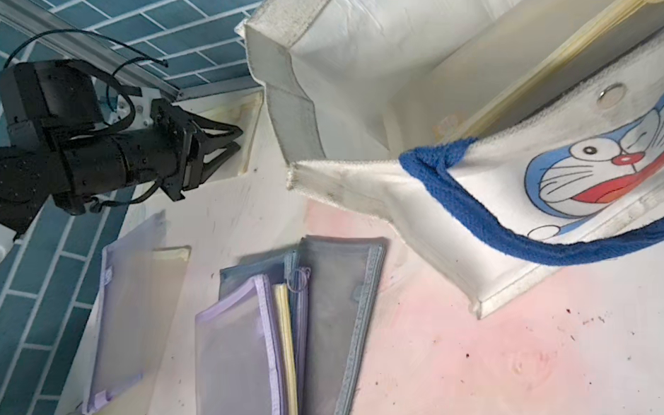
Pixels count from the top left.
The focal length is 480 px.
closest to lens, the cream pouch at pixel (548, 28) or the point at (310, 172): point at (310, 172)
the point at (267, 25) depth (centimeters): 33
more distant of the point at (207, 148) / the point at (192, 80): point at (192, 80)
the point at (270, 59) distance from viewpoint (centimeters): 32
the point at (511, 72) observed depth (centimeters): 30
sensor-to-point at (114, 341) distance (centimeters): 73
